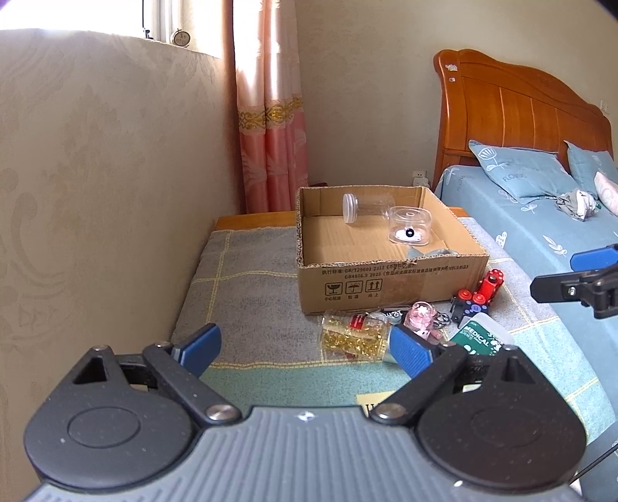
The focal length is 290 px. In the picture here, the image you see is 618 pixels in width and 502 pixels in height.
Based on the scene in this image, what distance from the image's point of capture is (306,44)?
1.09 meters

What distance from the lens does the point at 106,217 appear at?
8.49 inches

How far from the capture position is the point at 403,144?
1397mm

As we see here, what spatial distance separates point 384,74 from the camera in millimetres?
1182

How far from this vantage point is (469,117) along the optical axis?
1.14 meters

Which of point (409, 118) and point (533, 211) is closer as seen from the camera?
point (533, 211)

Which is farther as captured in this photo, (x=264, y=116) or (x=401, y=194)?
(x=264, y=116)

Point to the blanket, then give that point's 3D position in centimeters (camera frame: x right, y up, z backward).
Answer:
(247, 301), at (-7.9, -5.7, -38.0)

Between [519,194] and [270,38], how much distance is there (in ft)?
3.59

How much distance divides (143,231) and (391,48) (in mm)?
1436

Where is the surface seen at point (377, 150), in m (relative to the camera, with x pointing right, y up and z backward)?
(0.377, 0.578, -1.411)

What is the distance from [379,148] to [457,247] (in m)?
1.16

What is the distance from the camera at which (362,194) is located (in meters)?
0.52

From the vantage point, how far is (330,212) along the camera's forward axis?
0.55 m

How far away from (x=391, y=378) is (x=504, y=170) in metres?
1.22

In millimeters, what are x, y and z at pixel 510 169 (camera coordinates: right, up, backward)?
(942, 415, -1035)

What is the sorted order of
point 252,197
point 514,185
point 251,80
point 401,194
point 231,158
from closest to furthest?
point 401,194
point 251,80
point 231,158
point 252,197
point 514,185

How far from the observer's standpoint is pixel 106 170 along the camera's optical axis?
0.691 feet
